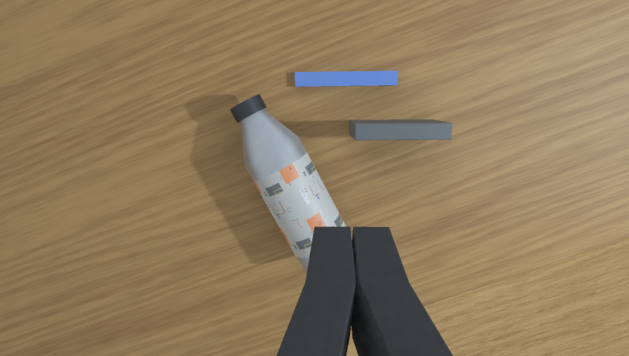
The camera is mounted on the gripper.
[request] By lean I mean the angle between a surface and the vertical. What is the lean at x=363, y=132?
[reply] 90°
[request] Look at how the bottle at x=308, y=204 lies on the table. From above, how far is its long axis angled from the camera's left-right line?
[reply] 62°
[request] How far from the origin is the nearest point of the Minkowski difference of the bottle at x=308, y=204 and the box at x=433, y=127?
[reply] 4.2 centimeters
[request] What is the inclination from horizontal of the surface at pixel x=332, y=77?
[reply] 0°
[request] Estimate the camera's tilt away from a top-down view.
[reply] 11°
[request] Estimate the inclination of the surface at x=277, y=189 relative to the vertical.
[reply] 73°
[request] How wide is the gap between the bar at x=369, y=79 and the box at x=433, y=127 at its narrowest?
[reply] 3.2 centimeters
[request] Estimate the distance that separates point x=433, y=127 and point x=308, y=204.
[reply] 12.4 centimeters
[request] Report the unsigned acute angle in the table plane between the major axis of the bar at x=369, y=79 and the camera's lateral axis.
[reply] 1°
